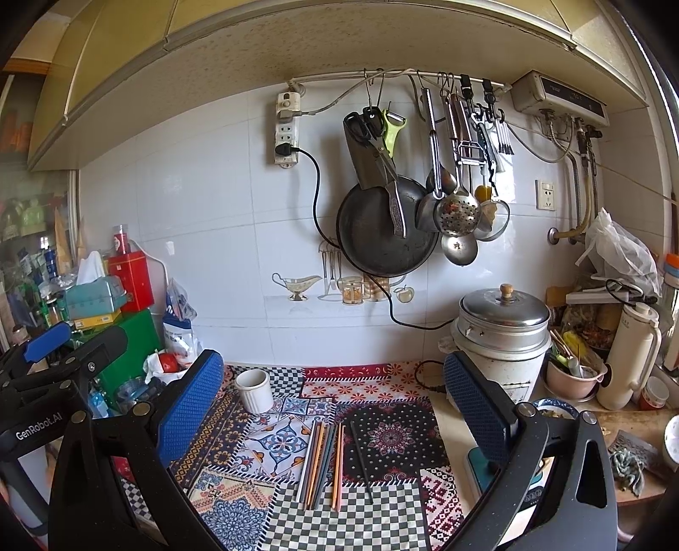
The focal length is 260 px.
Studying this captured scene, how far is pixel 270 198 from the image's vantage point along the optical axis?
634 mm

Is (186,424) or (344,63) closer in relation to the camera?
(186,424)

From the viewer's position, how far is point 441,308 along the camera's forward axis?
2.188ft

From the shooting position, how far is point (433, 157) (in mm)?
491

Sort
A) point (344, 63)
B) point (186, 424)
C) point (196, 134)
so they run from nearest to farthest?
point (186, 424) < point (344, 63) < point (196, 134)

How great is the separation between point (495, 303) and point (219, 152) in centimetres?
78.4

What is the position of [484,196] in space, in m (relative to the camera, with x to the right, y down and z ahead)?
(0.348, -0.189, 0.502)

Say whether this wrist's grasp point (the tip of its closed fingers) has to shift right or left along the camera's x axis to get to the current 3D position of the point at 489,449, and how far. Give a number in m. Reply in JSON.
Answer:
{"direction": "right", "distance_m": 0.053}

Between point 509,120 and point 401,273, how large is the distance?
0.549 m

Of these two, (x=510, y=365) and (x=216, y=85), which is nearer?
(x=510, y=365)

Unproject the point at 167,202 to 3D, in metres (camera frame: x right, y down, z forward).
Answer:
(-0.501, -0.236, 0.661)

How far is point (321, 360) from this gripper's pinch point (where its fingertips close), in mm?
645

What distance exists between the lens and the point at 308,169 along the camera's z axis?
23.89 inches

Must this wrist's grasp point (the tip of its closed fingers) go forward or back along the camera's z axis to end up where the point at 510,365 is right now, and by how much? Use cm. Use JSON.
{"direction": "forward", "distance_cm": 28.4}

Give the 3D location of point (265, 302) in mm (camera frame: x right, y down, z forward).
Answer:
(-187, 62, 711)

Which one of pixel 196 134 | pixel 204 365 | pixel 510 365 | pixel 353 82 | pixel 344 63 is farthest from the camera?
pixel 196 134

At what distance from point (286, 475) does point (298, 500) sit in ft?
0.228

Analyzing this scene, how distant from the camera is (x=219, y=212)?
656mm

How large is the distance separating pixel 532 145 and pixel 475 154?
289 mm

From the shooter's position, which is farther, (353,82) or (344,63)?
(353,82)

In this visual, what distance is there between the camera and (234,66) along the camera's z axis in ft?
1.338

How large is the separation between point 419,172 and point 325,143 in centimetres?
24.2

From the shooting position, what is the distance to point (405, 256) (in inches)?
22.77

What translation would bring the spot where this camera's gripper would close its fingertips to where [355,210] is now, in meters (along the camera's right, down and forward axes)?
(0.050, -0.186, 0.419)

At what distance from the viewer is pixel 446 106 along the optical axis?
453 millimetres

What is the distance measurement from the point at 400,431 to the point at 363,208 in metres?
0.510

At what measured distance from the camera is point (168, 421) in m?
0.062
